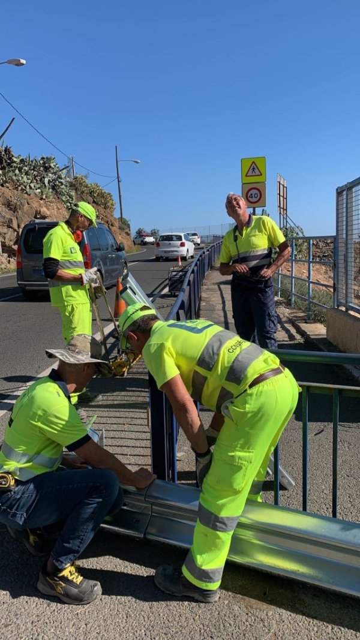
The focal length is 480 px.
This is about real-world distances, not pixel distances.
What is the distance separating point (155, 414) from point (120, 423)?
1.57 m

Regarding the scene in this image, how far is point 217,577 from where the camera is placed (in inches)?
87.9

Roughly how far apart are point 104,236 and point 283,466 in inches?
375

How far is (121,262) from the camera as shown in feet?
45.0

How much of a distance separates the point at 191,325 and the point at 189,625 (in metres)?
1.34

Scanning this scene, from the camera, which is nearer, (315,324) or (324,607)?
(324,607)

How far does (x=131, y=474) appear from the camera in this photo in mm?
2570

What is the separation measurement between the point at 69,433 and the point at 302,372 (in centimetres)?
400

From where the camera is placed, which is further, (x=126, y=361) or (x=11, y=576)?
(x=126, y=361)

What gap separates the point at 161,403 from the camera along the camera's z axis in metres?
2.93

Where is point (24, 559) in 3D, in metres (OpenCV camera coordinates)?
(-0.85, 1.31, 2.63)

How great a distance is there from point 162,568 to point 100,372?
3.41ft

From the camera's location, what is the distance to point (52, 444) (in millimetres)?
2439

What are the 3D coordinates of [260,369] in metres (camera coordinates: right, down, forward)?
(0.36, 0.22, 2.17)

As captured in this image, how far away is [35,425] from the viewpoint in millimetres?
2316

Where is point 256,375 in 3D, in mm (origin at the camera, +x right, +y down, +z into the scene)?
(341, 246, 2146)

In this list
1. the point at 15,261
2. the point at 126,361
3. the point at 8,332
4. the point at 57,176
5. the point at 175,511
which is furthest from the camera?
the point at 57,176

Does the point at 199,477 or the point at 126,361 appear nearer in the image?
the point at 199,477

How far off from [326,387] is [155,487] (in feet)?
3.67

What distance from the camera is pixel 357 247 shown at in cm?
646

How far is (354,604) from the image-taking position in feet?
7.30

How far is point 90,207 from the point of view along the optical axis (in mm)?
4707

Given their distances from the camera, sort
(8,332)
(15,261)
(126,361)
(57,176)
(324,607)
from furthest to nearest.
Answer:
(57,176)
(15,261)
(8,332)
(126,361)
(324,607)
